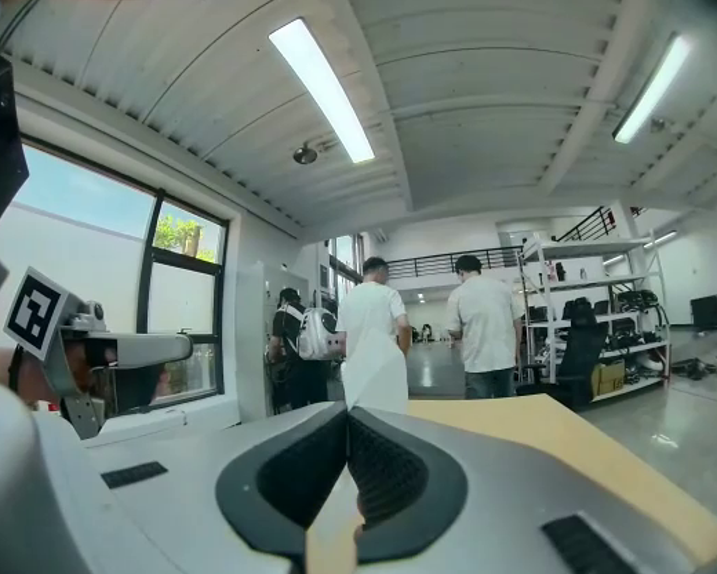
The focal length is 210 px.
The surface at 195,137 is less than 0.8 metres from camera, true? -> No
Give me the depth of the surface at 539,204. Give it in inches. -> The depth is 85.0 inches.
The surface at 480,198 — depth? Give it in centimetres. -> That's 241.0 centimetres.
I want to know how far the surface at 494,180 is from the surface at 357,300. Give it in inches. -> Approximately 92.9 inches.
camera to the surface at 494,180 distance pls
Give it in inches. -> About 86.8 inches from the camera.
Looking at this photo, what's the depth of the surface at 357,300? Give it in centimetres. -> It's about 135.8 centimetres away.
